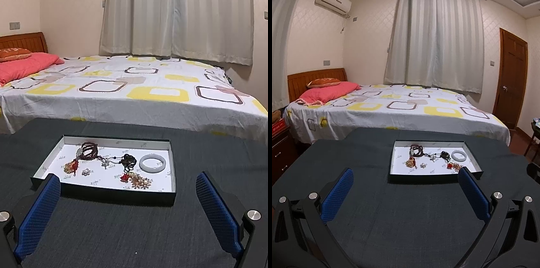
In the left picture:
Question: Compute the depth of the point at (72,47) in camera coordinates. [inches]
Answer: 85in

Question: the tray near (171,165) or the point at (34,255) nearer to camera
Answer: the point at (34,255)

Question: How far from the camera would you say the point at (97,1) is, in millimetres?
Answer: 1842mm

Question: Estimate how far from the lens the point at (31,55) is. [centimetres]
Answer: 154cm

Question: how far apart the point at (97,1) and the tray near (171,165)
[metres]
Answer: 2.16m

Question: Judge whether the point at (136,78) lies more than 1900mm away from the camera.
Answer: no

